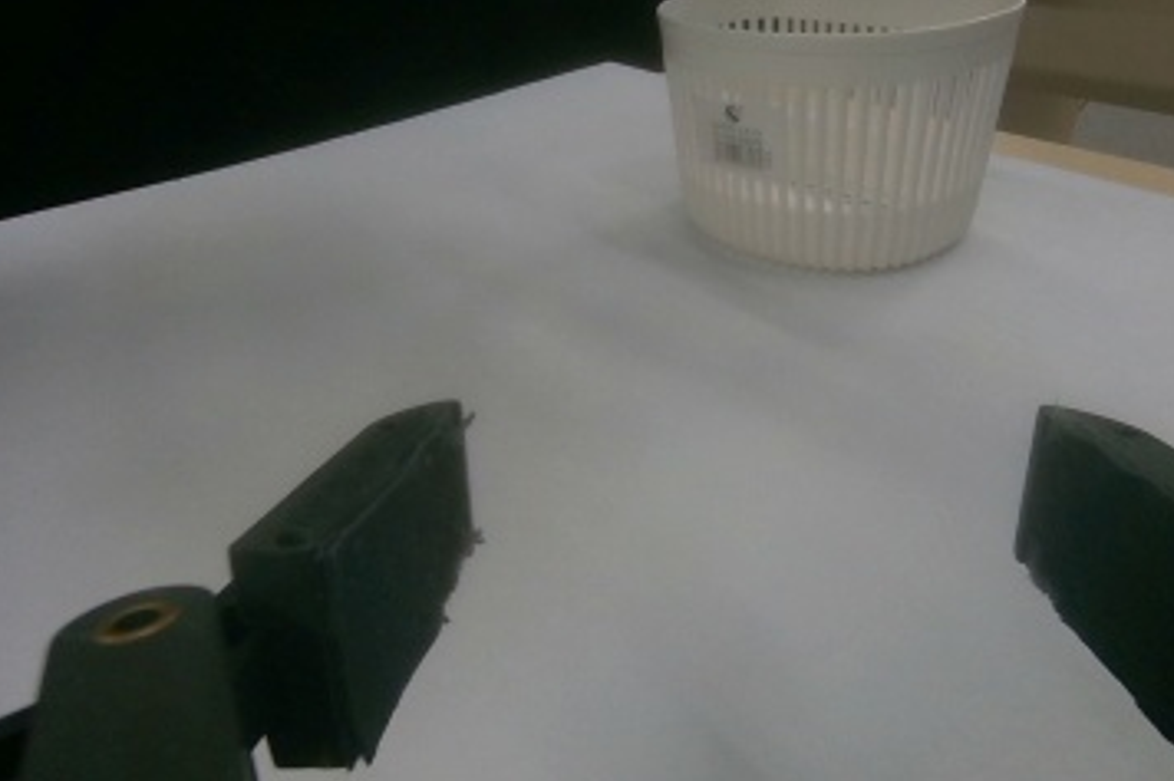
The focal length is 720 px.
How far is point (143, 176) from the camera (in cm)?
50.8
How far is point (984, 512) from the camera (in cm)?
21.0
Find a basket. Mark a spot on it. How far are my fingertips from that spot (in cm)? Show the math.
Where the fingertips would meet: pixel (734, 433), depth ≈ 11.2 cm
Basket: pixel (835, 90), depth ≈ 28.0 cm
Ahead = object depth - fingertip depth = 28.0 - 11.2 = 16.8 cm
Right of the fingertips ≈ 5.3 cm
Down from the fingertips ≈ -12.5 cm
Straight-line distance = sqrt(ahead^2 + right^2 + down^2) = sqrt(16.8^2 + 5.3^2 + (-12.5)^2) = 21.6 cm
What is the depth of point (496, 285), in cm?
33.1
